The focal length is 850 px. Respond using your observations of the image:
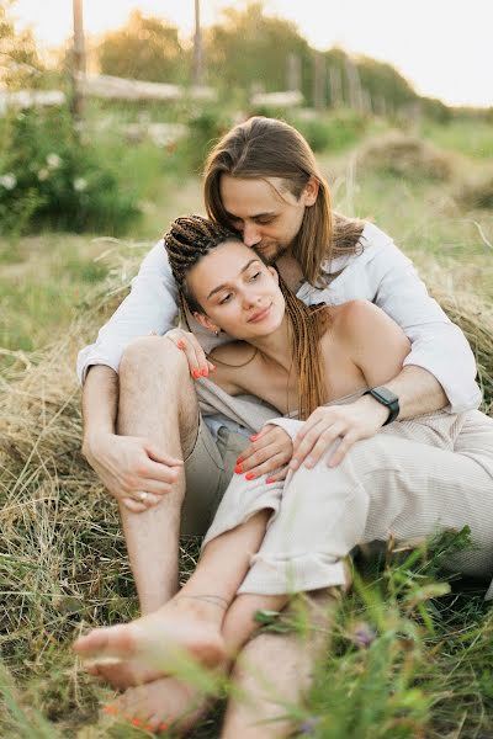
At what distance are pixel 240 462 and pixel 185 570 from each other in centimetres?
52

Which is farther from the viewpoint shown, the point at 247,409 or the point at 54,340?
the point at 54,340

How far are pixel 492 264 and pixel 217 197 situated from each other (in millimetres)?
2035

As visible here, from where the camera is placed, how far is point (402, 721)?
52.7 inches

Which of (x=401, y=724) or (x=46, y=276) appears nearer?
(x=401, y=724)

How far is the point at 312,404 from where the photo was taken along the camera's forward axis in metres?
2.24

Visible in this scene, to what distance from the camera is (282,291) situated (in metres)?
2.41

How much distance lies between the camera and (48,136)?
6695 mm

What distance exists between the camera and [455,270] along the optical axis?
3893 mm

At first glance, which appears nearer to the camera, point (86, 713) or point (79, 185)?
point (86, 713)

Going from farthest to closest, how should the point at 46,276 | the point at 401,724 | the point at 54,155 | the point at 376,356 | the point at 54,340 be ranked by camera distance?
the point at 54,155 > the point at 46,276 > the point at 54,340 > the point at 376,356 > the point at 401,724

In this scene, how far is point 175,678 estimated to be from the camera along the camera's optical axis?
5.19ft

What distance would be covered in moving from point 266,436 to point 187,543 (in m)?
0.63

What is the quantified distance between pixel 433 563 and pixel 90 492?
120 cm

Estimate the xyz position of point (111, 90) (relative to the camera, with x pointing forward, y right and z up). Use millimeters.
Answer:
(10094, -1600, 3310)

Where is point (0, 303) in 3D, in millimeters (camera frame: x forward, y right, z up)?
(4531, -1309, 351)

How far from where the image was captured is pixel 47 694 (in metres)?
1.78

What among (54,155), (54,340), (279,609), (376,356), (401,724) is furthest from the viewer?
(54,155)

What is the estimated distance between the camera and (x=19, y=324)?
413cm

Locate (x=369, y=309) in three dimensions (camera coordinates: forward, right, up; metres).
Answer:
(2.22, 0.32, 0.16)

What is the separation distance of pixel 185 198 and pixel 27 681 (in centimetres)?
648

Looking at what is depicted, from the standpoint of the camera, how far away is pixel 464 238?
14.8 feet

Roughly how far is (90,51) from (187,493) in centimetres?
933
